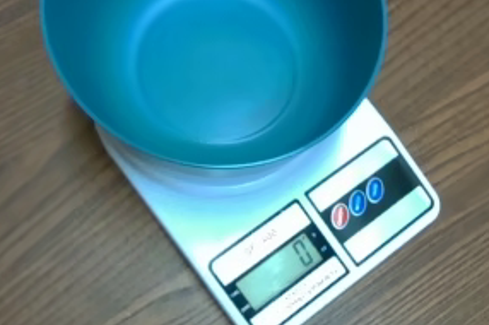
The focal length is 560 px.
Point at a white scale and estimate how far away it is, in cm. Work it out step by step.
Location: (282, 228)
Opposite edges: (178, 244), (370, 105)
Apparent size = √((370 − 178)² + (244 − 105)²) = 237 px
Physical size ≈ 14.9 cm
Depth = focal length × physical size / apparent size = 560 × 14.9 / 237 = 35.2 cm
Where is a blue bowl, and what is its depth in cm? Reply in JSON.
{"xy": [214, 29], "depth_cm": 32.8}
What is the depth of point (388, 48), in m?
0.390
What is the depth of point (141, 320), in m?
0.331
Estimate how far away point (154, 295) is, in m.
0.335
